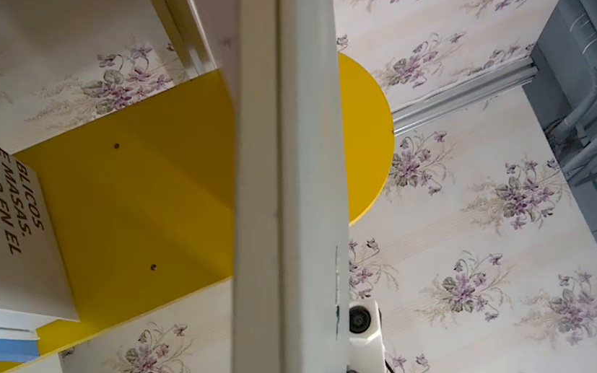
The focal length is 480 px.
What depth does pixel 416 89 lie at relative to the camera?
0.896 m

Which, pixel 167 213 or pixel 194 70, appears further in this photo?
pixel 194 70

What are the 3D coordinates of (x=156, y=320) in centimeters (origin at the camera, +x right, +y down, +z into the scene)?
(-26.0, 23.1, 85.6)

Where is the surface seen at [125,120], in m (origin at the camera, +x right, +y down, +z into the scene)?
(-0.181, -0.061, 0.521)

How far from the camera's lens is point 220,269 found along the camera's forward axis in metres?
0.458

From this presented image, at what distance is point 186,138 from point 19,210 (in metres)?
0.168

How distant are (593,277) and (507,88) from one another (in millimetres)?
366

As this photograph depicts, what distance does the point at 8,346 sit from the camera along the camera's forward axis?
40.4 centimetres

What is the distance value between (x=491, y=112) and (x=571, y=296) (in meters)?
0.352

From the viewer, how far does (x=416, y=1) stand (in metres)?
0.689

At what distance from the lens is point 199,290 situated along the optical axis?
0.453 metres

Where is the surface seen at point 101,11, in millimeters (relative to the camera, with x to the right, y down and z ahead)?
(-192, -155, 498)

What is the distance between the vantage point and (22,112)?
560mm

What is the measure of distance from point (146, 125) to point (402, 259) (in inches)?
21.33

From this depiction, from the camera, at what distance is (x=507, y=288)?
86.7cm

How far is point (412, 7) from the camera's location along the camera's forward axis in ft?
2.288

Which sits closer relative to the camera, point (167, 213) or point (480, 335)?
point (167, 213)

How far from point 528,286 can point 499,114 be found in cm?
31.2

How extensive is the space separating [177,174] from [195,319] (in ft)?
1.427

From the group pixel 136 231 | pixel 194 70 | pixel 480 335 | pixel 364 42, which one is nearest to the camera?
pixel 136 231

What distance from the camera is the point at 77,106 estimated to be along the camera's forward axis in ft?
1.939

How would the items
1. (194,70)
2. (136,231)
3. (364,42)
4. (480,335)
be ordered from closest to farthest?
(136,231) → (194,70) → (364,42) → (480,335)

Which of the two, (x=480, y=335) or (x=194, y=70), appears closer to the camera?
(x=194, y=70)
